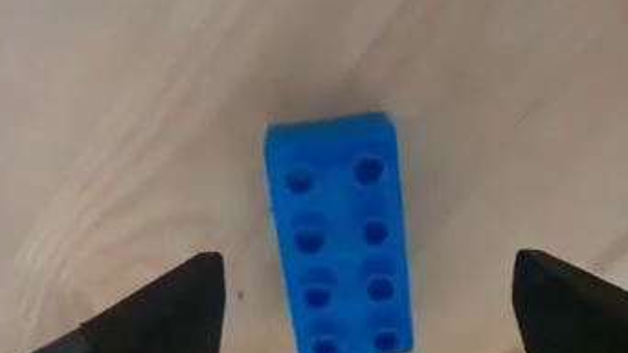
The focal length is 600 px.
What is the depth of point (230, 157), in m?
0.158
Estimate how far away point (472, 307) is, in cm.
17.8
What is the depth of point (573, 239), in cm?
17.0
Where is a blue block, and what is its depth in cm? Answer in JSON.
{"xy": [340, 238], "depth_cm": 14.4}
